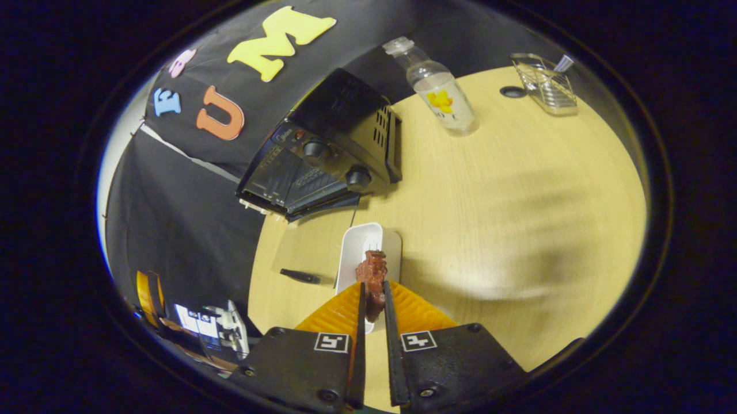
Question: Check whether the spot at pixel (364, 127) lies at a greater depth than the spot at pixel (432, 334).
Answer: yes

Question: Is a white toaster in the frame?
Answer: no

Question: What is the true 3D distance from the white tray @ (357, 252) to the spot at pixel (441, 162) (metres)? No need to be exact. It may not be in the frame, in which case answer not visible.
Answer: 0.19 m

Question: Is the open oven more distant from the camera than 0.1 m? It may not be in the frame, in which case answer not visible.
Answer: yes

